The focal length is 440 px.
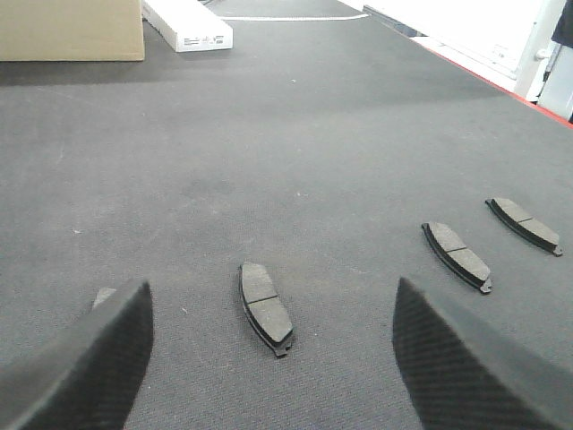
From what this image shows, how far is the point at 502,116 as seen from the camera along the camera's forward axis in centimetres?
88.2

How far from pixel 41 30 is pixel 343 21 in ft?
2.832

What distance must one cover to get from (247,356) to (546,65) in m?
0.925

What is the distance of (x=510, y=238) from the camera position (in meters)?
0.559

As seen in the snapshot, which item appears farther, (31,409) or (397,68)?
(397,68)

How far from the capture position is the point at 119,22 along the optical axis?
0.895m

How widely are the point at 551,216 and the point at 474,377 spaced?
624 millimetres

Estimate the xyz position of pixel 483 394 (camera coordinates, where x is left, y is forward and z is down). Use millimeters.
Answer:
(-38, 80, 36)

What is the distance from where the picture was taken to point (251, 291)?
436 millimetres

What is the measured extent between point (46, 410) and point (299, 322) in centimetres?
37.2

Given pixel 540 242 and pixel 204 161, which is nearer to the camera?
pixel 540 242

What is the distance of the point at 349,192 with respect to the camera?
0.613 meters

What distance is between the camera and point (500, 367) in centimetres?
8.0

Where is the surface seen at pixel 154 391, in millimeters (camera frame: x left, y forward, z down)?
(97, 358, 158)

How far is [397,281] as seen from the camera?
18.88 inches

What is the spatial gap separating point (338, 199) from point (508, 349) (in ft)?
1.675

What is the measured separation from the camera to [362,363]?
39.7 cm

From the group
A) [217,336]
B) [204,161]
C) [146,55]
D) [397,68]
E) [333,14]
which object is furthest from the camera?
[333,14]

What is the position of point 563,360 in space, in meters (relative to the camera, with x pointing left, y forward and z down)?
(-0.272, 0.417, 0.155)

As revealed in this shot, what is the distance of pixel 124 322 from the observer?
104 millimetres

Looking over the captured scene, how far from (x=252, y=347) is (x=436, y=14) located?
1147 mm

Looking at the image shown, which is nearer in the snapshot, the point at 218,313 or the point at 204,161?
the point at 218,313

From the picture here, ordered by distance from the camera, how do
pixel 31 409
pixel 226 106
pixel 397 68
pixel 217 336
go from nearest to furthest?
pixel 31 409, pixel 217 336, pixel 226 106, pixel 397 68
